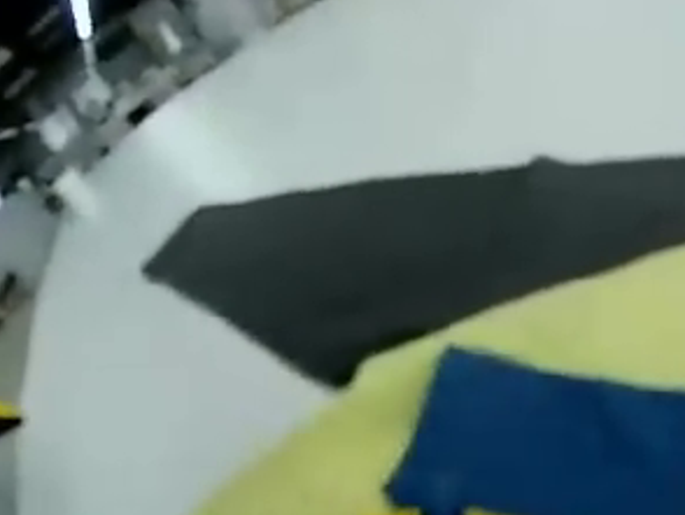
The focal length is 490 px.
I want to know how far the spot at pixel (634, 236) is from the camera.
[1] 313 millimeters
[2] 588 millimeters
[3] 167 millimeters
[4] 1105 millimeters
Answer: [3] 167 millimeters
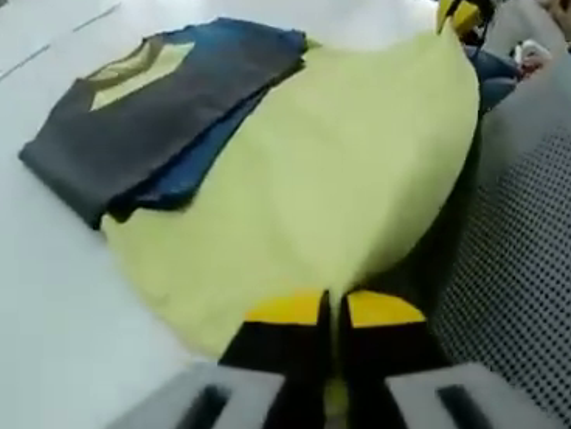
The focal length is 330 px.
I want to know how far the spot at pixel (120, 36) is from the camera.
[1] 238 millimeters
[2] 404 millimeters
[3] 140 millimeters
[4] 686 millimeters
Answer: [2] 404 millimeters
